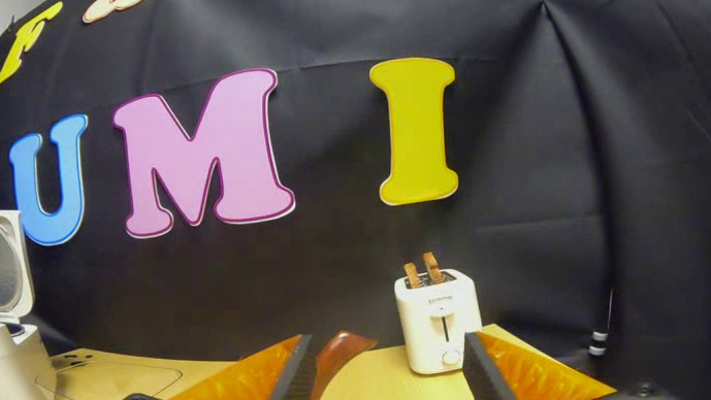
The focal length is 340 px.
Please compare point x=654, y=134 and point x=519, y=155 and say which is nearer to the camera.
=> point x=654, y=134
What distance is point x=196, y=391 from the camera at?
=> 8.7 cm
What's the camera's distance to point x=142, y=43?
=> 56.1 cm
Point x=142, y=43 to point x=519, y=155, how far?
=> 87.9 cm
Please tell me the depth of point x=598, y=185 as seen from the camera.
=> 54.3 cm
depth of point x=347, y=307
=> 63.0 cm
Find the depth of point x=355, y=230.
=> 61.3 cm
